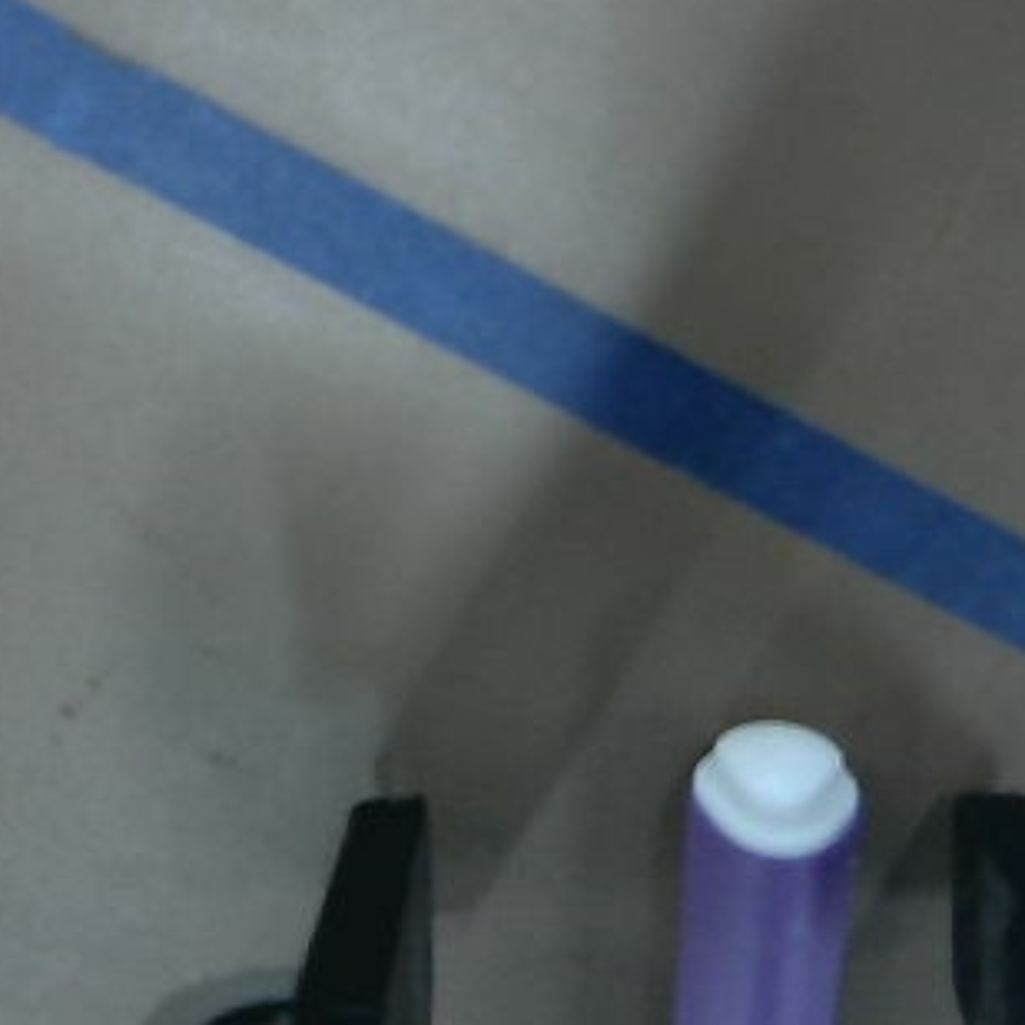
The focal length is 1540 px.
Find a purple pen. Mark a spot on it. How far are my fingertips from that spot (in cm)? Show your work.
Where the fingertips would meet: pixel (688, 879), depth ≈ 16.0 cm
Purple pen: pixel (777, 804), depth ≈ 14.0 cm
Forward = object depth - fingertip depth = 14.0 - 16.0 = -2.0 cm
Right of the fingertips ≈ 0.7 cm
Down from the fingertips ≈ -1.4 cm
Straight-line distance = sqrt(forward^2 + right^2 + down^2) = sqrt((-2.0)^2 + 0.7^2 + (-1.4)^2) = 2.5 cm
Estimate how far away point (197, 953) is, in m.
0.16
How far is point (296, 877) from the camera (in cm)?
15.7
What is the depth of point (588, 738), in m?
0.15
